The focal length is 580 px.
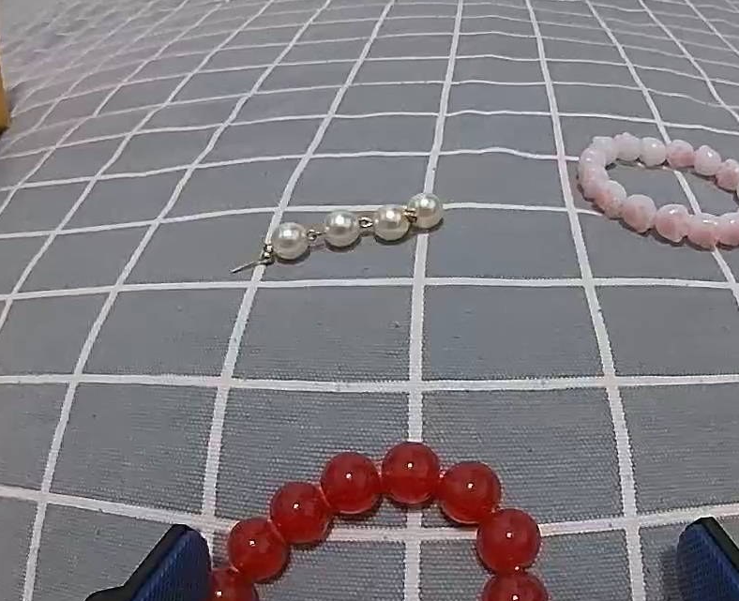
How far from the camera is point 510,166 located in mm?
208

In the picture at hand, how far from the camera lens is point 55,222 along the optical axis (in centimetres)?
21.7

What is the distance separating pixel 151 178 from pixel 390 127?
0.338 ft

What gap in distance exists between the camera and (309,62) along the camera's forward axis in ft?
1.003

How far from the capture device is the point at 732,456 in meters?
0.118

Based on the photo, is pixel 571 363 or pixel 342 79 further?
pixel 342 79

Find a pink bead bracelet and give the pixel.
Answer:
(672, 223)

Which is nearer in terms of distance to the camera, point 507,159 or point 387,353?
point 387,353

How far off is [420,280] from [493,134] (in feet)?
0.307

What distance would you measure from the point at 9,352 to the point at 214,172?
106 mm

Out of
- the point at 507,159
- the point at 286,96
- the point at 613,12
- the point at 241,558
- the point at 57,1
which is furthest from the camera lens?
the point at 57,1

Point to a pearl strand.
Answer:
[344, 228]

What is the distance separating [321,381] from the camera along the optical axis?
14.5cm

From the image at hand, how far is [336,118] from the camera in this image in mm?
248

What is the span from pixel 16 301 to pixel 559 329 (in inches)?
7.34

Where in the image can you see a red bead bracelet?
(410, 476)

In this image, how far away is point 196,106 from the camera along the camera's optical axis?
0.912 ft

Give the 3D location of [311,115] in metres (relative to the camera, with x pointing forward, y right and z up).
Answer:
(0.254, -0.028, 0.084)

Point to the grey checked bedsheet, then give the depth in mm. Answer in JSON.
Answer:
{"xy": [447, 40], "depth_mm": 315}

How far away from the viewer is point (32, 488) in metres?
0.133

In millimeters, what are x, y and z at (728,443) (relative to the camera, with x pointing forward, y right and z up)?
(120, 89, -34)
